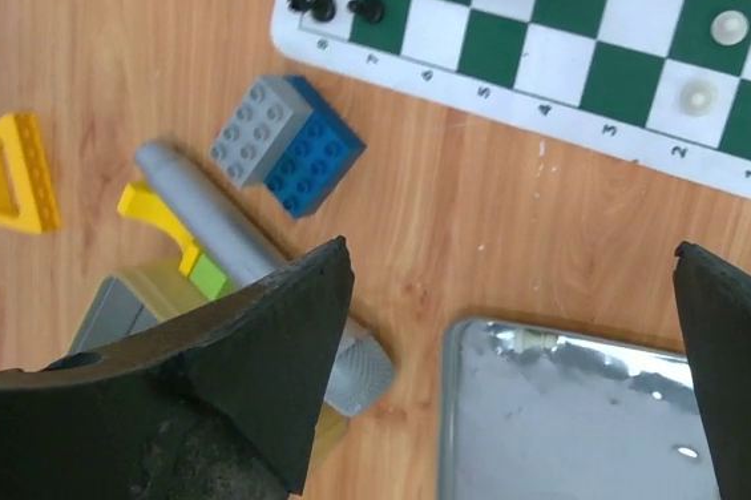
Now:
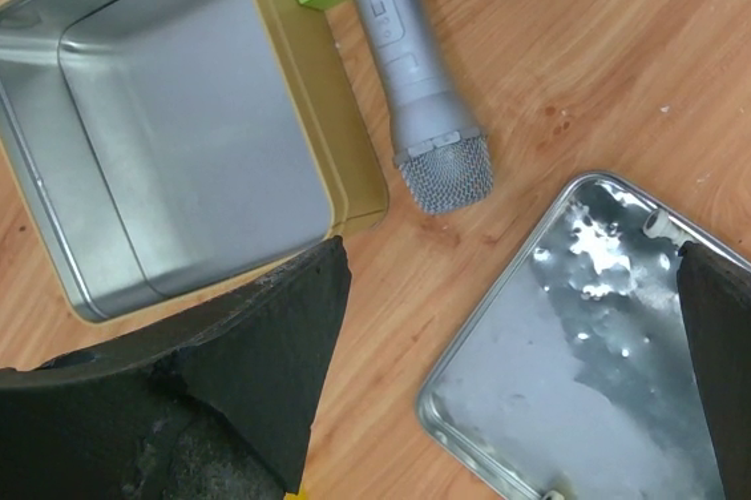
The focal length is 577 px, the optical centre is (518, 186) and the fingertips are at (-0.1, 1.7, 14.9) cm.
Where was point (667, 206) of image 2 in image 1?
[526, 319]
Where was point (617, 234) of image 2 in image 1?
[503, 359]
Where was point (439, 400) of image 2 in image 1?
out of view
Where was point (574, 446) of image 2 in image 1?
out of view
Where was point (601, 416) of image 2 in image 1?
out of view
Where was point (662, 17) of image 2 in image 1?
[441, 183]
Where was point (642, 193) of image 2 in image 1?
[502, 318]
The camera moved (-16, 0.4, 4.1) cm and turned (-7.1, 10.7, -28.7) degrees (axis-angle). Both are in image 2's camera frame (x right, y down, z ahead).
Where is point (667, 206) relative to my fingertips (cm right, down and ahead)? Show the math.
Same point in image 1: (526, 319)
Lens distortion: small
Corrected for the turn = (526, 319) rotated by (7.1, -10.7, 28.7) degrees = (374, 211)
Disparity in x = 374 - 667 = -293 px
Pixels from centre = 374 - 518 = -144 px
Depth = (focal length × move right - pixels from centre × move ahead) / disparity = (577 × (-16) - (-144) × 4.1) / (-293) = (-9232 - (-590.4)) / (-293) = -8641.6 / (-293) = 29.5 cm
Right of the camera = (x - centre x) × depth / focal length = (667 - 518) × 29.5 / 577 = 7.6 cm
Down from the camera = (y - centre y) × depth / focal length = (206 - 186) × 29.5 / 577 = 1.0 cm
Offset = (right, down, depth) - fingertips = (7.6, 1.0, 29.5) - (-0.1, 1.7, 14.9) = (7.7, -0.7, 14.6) cm
Between the fingers? no
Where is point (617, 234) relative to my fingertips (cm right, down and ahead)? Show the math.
Same point in image 1: (503, 359)
Lens distortion: small
Corrected for the turn = (503, 359) rotated by (7.1, -10.7, 28.7) degrees = (334, 236)
Disparity in x = 334 - 617 = -283 px
Pixels from centre = 334 - 518 = -184 px
Depth = (focal length × move right - pixels from centre × move ahead) / disparity = (577 × (-16) - (-184) × 4.1) / (-283) = (-9232 - (-754.4)) / (-283) = -8477.6 / (-283) = 30.0 cm
Right of the camera = (x - centre x) × depth / focal length = (617 - 518) × 30.0 / 577 = 5.1 cm
Down from the camera = (y - centre y) × depth / focal length = (234 - 186) × 30.0 / 577 = 2.5 cm
Offset = (right, down, depth) - fingertips = (5.1, 2.5, 30.0) - (-0.1, 1.7, 14.9) = (5.2, 0.8, 15.1) cm
Between the fingers? no
